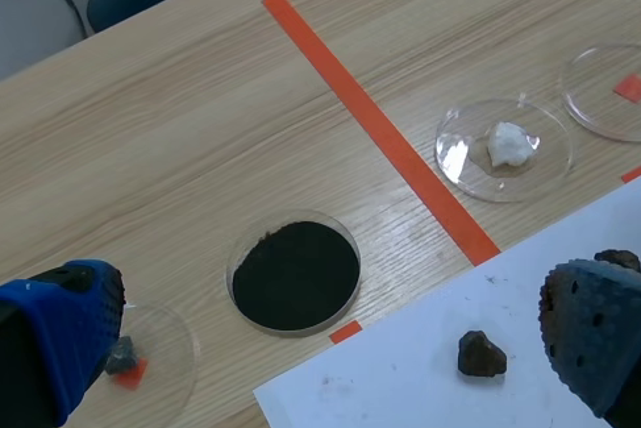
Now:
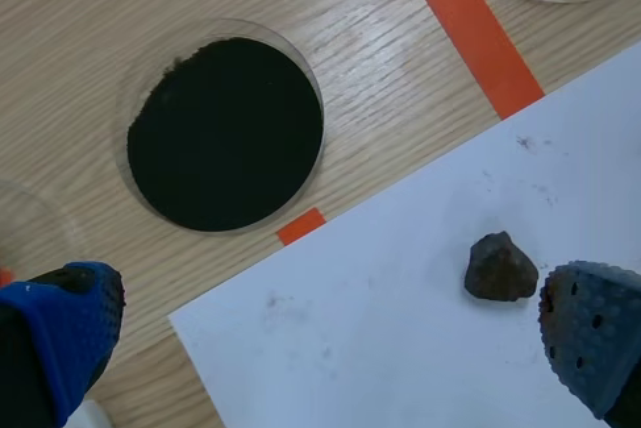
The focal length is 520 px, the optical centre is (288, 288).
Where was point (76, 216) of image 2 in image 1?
[195, 325]
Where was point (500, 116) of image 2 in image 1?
[473, 264]
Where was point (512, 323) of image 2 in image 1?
[495, 395]
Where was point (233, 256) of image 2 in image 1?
[300, 350]
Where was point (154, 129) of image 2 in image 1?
[251, 272]
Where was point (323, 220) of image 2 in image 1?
[360, 328]
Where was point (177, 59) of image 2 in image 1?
[267, 233]
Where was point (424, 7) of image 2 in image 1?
[421, 204]
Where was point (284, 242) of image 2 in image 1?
[335, 342]
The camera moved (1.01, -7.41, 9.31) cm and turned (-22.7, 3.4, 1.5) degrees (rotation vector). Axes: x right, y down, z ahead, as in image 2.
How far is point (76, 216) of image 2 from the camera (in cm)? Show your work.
In image 1: (195, 325)
Lens distortion: small
With the camera's turn undone = (195, 325) rotated by (22.7, -3.4, -1.5) degrees = (155, 115)
Parallax in y = 115 - 216 = -101 px
Pixels from centre = 115 - 288 = -173 px
Depth = (focal length * move down - pixels from centre * move ahead) / parallax = (520 * (-7.41) - (-173) * 9.31) / (-101) = (-3853.2 - (-1610.63)) / (-101) = -2242.57 / (-101) = 22.2 cm
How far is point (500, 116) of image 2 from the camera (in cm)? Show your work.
In image 1: (473, 264)
Lens distortion: small
With the camera's turn undone = (473, 264) rotated by (22.7, -3.4, -1.5) degrees = (452, 39)
Parallax in y = 39 - 116 = -77 px
Pixels from centre = 39 - 288 = -249 px
Depth = (focal length * move down - pixels from centre * move ahead) / parallax = (520 * (-7.41) - (-249) * 9.31) / (-77) = (-3853.2 - (-2318.19)) / (-77) = -1535.01 / (-77) = 19.9 cm
